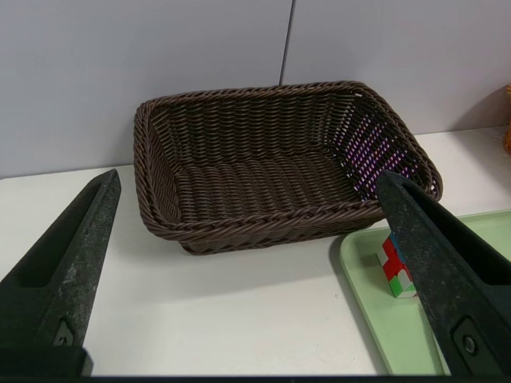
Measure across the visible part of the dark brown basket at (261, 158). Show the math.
Real size ≈ 29.9 cm
Edges: (136, 180), (420, 147)
Size in the image = √((420 - 136)² + (180 - 147)²) = 286 px
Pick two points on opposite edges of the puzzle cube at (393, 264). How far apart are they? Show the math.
Real size ≈ 5.9 cm
Edges: (384, 241), (406, 297)
Size in the image = √((406 - 384)² + (297 - 241)²) = 60 px
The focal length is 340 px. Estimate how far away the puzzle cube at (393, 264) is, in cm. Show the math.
Depth = focal length · real size / size in the image = 340 · 5.9 / 60 = 33.4 cm
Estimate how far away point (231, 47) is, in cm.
38.5
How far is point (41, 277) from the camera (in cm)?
7.5
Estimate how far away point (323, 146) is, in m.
0.489
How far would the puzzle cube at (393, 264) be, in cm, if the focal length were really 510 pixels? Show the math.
Depth = focal length · real size / size in the image = 510 · 5.9 / 60 = 50.1 cm
